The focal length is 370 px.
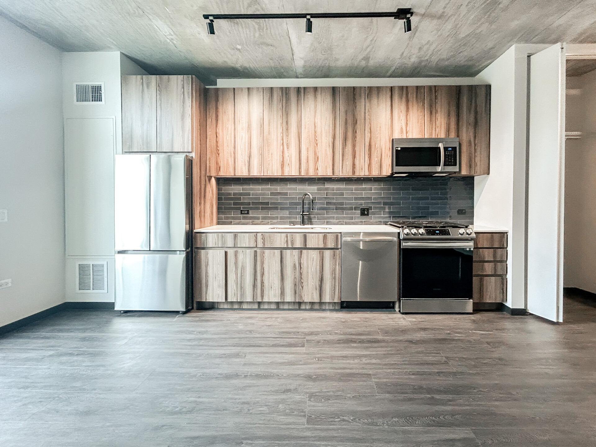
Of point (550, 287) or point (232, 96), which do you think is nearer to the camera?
point (550, 287)

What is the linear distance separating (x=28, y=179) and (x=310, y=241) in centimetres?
284

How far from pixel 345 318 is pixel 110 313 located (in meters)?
2.50

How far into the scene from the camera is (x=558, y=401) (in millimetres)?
2121

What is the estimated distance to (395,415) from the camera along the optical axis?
1986 millimetres

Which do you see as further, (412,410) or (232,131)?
(232,131)

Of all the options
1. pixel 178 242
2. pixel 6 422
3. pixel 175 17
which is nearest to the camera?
pixel 6 422

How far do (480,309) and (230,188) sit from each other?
3.27 metres

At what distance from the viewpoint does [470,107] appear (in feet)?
13.9

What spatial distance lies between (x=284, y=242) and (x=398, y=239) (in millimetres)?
1232

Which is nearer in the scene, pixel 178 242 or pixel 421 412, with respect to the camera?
pixel 421 412

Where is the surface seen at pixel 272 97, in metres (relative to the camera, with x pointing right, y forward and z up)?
(-0.29, 4.28, 1.47)

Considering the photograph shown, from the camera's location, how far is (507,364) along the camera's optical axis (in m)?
2.63

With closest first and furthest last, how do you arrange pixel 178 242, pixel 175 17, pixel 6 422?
pixel 6 422, pixel 175 17, pixel 178 242

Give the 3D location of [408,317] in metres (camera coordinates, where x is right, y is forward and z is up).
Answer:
(1.14, 3.80, -0.97)

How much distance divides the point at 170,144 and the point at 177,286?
1.52 m

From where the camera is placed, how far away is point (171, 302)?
387 centimetres

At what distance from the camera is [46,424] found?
1.91m

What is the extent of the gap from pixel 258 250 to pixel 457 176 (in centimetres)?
260

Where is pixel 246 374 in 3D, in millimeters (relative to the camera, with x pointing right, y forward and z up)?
(-347, 2471, -1014)

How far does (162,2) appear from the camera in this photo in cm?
289

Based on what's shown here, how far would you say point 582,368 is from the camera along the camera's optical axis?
255 cm

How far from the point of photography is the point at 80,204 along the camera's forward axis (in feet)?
13.1
